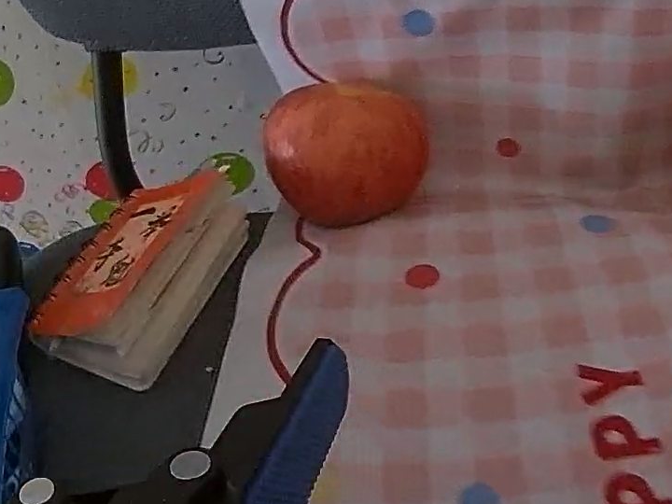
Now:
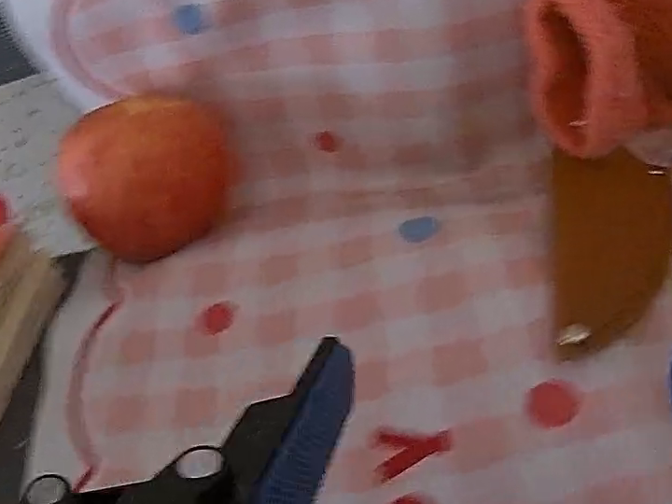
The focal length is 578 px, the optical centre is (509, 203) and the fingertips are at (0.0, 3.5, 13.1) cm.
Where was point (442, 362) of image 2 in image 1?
[629, 320]
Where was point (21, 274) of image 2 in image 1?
[214, 219]
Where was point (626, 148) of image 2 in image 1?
out of view
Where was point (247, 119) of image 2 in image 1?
[444, 118]
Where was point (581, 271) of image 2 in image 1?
out of view
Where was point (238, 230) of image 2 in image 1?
[426, 210]
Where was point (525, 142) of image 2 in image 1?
[667, 169]
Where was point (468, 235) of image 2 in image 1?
[638, 231]
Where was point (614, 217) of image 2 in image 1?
out of view
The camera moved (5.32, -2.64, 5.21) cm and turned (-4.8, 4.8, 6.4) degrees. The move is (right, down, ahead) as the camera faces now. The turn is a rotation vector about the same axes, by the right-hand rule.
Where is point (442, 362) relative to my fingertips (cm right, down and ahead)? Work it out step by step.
Same point in image 1: (629, 320)
Lens distortion: small
With the camera's turn undone = (629, 320) rotated by (4.8, -4.8, -6.4) degrees = (587, 258)
Parallax in x = 587 - 442 = 145 px
Pixels from centre = 587 - 509 = 78 px
Depth = (focal length * move right - pixels from centre * move ahead) / parallax = (578 * 5.32 - 78 * 5.21) / 145 = (3074.96 - 406.38) / 145 = 2668.58 / 145 = 18.4 cm
Right of the camera ≈ -2.2 cm
Down from the camera ≈ 5.2 cm
Offset = (right, down, depth) - fingertips = (-2.2, 5.2, 18.4) - (0.0, 3.5, 13.1) = (-2.2, 1.7, 5.3) cm
Between the fingers? no
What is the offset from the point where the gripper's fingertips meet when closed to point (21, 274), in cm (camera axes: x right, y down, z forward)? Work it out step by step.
Same point in image 1: (214, 219)
Lens distortion: too large to triangulate
Depth by eye ≈ 17.8 cm
Right of the camera ≈ -20.8 cm
Down from the camera ≈ 3.0 cm
Offset = (right, down, depth) - fingertips = (-20.8, 3.0, 17.8) - (0.0, 3.5, 13.1) = (-20.8, -0.5, 4.7) cm
Between the fingers? no
